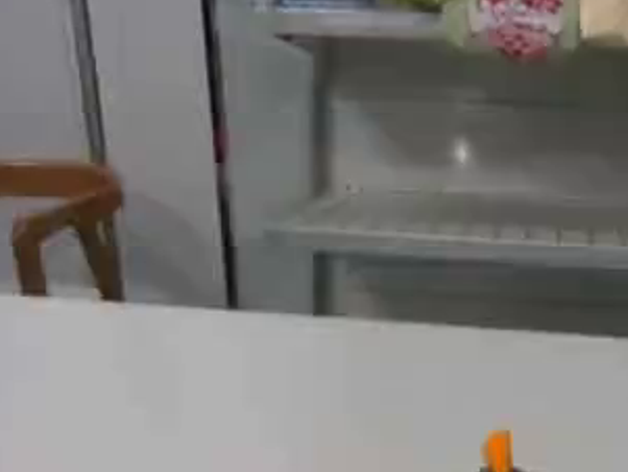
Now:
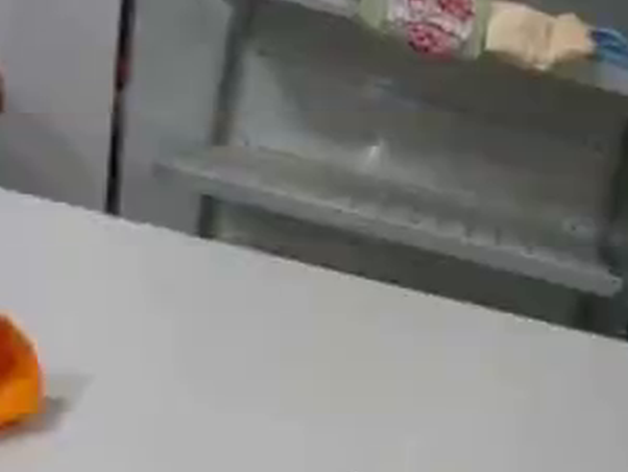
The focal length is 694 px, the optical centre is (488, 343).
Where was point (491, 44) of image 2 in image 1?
[587, 32]
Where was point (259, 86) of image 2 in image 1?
[350, 130]
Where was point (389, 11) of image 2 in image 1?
[472, 22]
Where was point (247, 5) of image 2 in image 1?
[326, 51]
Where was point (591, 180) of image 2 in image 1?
out of view
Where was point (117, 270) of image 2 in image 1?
[247, 378]
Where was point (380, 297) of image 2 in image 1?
[534, 351]
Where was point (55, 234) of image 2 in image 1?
[179, 347]
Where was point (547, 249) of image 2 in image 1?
out of view
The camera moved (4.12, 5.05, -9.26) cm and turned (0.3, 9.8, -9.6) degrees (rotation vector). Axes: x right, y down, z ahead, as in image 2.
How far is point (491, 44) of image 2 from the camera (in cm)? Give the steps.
Same point in image 1: (587, 32)
Lens distortion: small
Corrected for the turn = (587, 32) rotated by (-0.3, -9.8, 9.6) degrees = (517, 52)
Parallax in x = 517 − 491 = 26 px
Pixels from centre = 517 − 488 = 29 px
Depth = (focal length × move right − pixels from centre × move ahead) ÷ parallax = (694 × 4.12 − 29 × (-9.26)) ÷ 26 = (2859.28 − (-268.54)) ÷ 26 = 3127.82 ÷ 26 = 120.3 cm
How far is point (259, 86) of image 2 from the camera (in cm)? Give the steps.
Same point in image 1: (350, 130)
Lens distortion: small
Corrected for the turn = (350, 130) rotated by (-0.3, -9.8, 9.6) degrees = (262, 93)
Parallax in y = 93 − 86 = 7 px, too small to triangulate
Depth ≈ 157.1 cm
